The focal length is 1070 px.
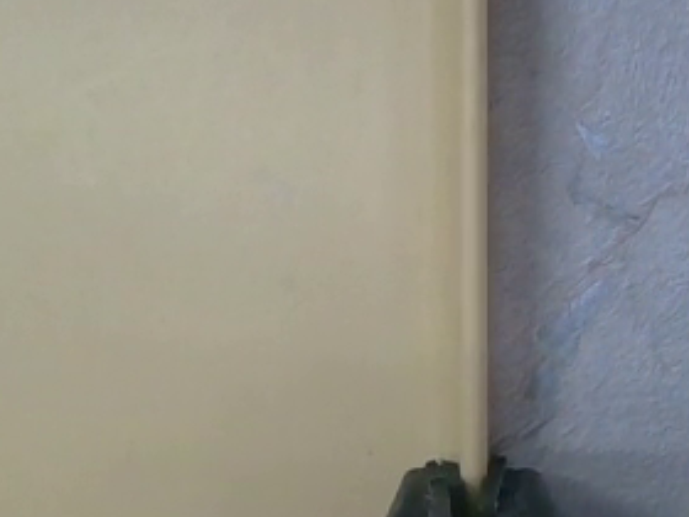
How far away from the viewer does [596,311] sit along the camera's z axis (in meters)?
0.146

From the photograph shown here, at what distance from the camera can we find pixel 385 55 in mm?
150

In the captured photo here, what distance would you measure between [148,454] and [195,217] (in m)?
0.037

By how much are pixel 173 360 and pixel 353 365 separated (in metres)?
0.028

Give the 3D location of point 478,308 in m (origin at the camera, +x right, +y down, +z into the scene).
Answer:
(0.019, 0.007, 0.147)

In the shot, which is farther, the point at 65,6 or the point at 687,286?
the point at 65,6

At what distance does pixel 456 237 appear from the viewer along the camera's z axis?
149 millimetres

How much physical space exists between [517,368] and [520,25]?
48mm

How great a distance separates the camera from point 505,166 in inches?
5.82

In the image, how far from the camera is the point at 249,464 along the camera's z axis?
0.162 meters

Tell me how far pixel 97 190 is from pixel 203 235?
0.058 feet

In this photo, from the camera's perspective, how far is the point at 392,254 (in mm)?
152

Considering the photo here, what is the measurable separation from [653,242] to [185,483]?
0.079 metres

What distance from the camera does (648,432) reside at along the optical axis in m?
0.145

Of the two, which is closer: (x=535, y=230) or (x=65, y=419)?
(x=535, y=230)

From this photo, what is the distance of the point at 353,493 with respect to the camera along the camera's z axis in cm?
15.7

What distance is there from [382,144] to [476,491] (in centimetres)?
5.0

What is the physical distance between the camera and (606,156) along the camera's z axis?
0.144 metres

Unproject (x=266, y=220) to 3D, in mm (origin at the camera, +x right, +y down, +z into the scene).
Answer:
(-11, -5, 158)

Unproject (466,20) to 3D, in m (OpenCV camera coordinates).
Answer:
(0.017, -0.032, 0.143)
